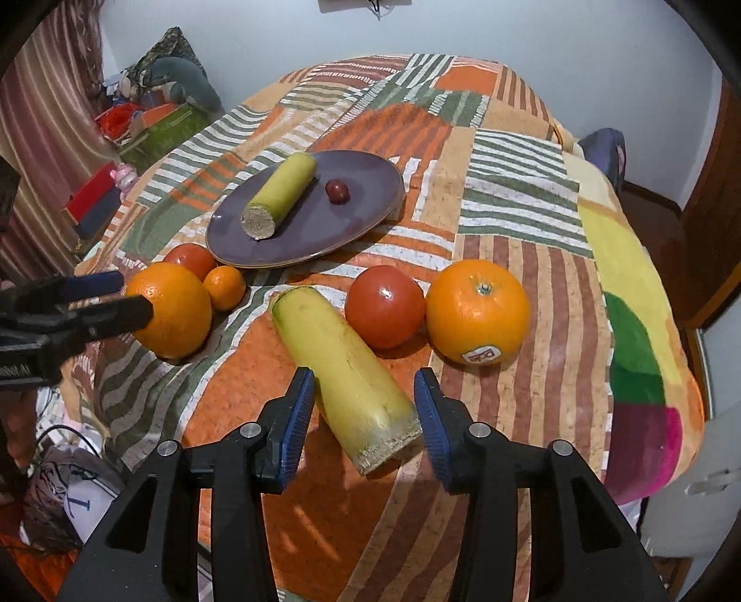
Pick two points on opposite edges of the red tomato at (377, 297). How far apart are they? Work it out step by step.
True size ≈ 4.2 cm
Edge pixels: (359, 276), (411, 336)
Size in the image = √((411 - 359)² + (336 - 276)²) = 79 px
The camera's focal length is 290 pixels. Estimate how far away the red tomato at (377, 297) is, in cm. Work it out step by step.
Distance from the camera = focal length × true size / size in the image = 290 × 4.2 / 79 = 15.4 cm
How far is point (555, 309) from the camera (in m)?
0.163
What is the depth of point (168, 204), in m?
0.308
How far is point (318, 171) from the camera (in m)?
0.286
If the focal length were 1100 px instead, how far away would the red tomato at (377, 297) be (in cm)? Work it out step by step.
Distance from the camera = focal length × true size / size in the image = 1100 × 4.2 / 79 = 58.5 cm
